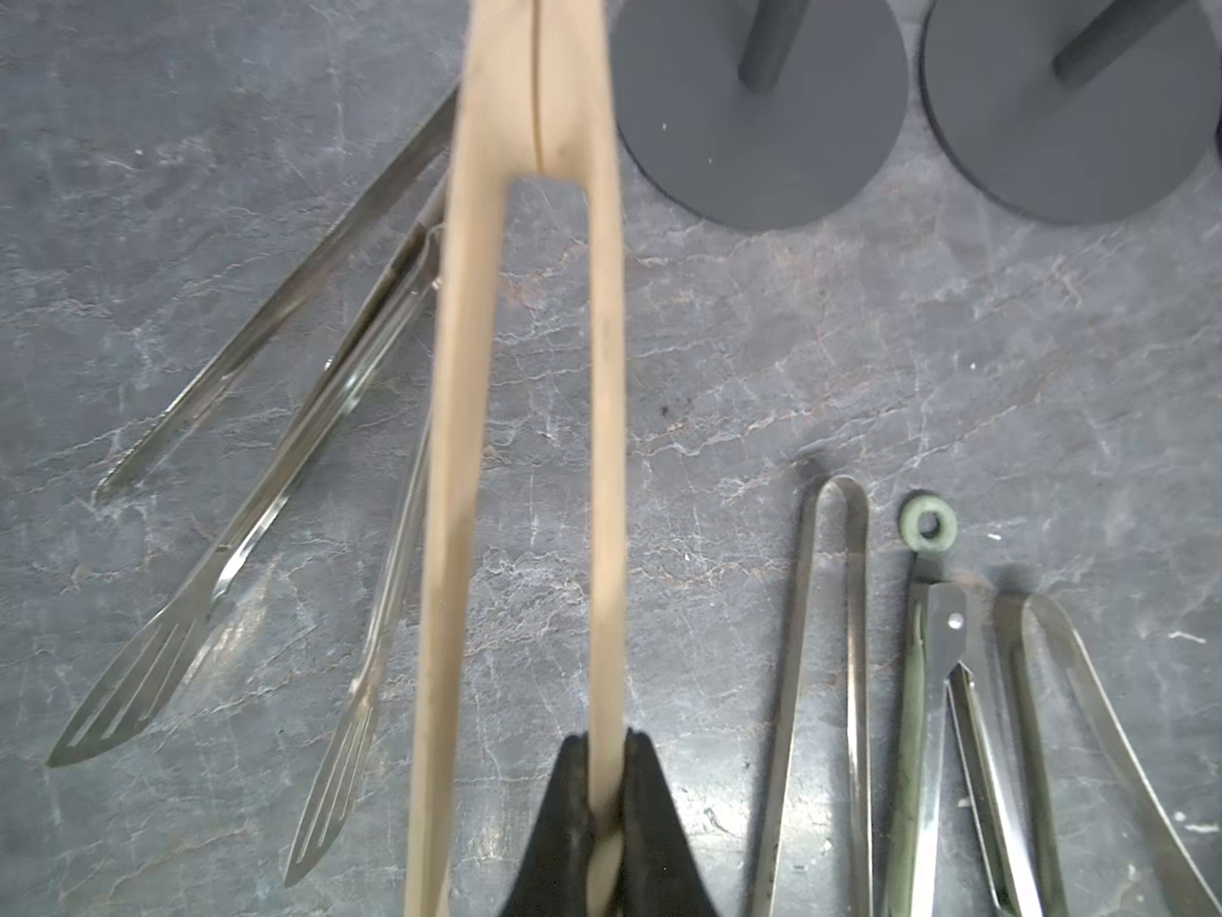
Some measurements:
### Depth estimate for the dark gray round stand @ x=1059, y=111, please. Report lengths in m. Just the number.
0.239

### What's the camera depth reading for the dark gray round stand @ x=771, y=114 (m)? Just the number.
0.237

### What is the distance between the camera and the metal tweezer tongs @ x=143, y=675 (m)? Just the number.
0.220

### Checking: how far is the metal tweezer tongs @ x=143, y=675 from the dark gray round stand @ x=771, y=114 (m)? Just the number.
0.364

